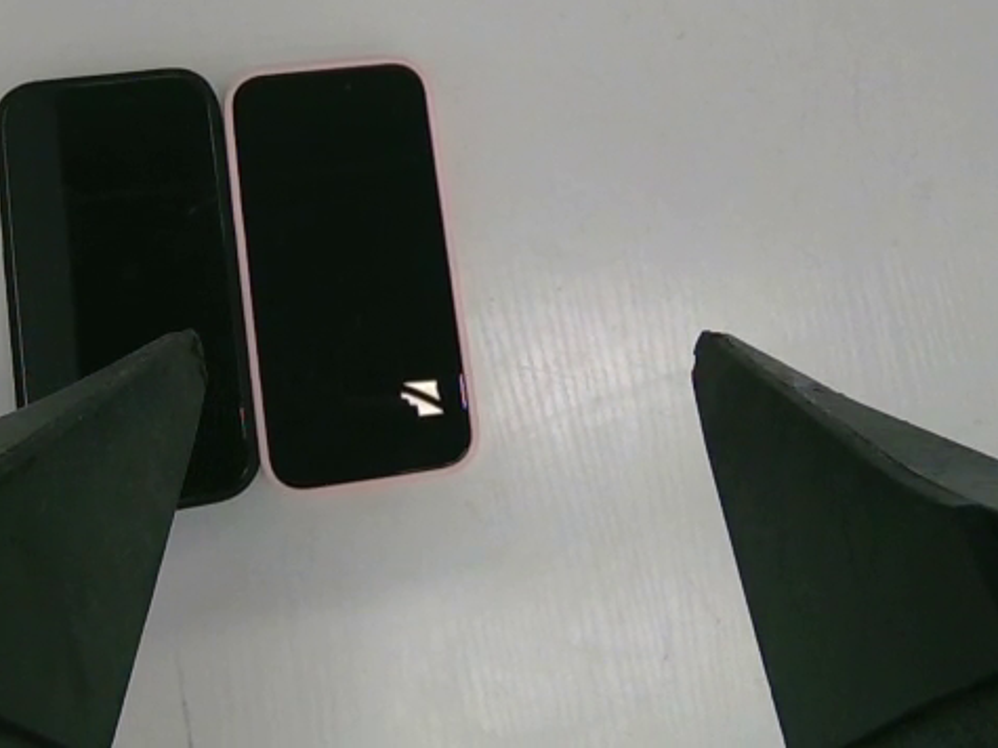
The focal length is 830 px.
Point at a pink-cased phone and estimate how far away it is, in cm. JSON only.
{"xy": [337, 70], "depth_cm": 29.8}
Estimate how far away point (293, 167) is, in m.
0.29
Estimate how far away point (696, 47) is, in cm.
32.9
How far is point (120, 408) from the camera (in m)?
0.11
